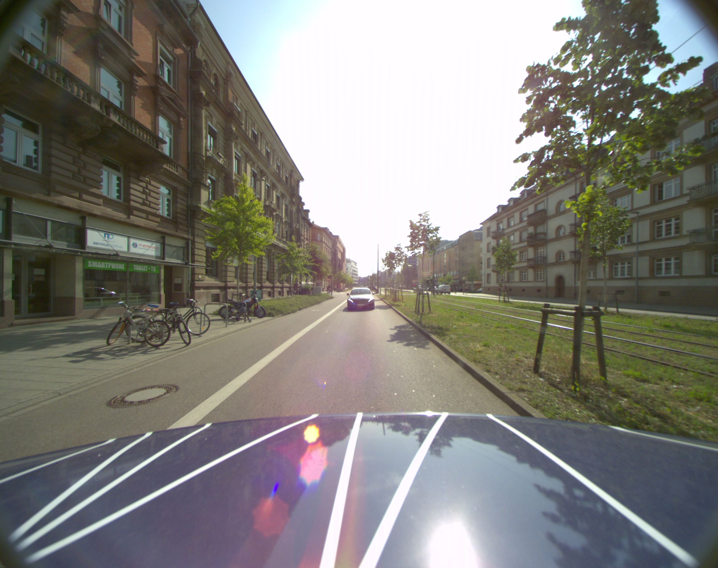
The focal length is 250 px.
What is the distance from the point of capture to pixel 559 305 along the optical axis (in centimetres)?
2894

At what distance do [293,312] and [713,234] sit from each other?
28.9 metres

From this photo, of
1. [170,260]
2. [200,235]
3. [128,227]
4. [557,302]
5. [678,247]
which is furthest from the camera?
[557,302]

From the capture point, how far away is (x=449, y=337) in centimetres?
911

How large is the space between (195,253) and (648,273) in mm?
36187

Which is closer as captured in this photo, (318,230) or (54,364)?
(54,364)

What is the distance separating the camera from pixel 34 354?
5928mm

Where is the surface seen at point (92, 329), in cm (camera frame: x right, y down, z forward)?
(-956, 152, 899)

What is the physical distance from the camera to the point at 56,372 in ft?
16.0

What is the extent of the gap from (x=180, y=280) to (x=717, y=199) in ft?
117

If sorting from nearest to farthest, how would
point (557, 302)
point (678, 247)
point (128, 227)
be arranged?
point (128, 227) → point (678, 247) → point (557, 302)

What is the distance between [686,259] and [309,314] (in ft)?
94.2

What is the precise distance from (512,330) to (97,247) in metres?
17.9

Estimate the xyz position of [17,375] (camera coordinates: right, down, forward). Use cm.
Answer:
(-635, 164, 466)

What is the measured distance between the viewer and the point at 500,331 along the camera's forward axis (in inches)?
405

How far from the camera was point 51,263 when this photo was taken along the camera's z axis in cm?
957

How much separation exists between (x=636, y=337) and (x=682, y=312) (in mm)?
16540

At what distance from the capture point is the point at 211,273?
19.5m

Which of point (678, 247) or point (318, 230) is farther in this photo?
point (318, 230)

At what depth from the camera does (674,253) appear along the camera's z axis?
787 inches

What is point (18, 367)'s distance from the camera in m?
5.09

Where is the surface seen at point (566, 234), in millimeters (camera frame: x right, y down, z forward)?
(25549, -6533, 31325)

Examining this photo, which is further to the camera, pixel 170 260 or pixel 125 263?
pixel 170 260
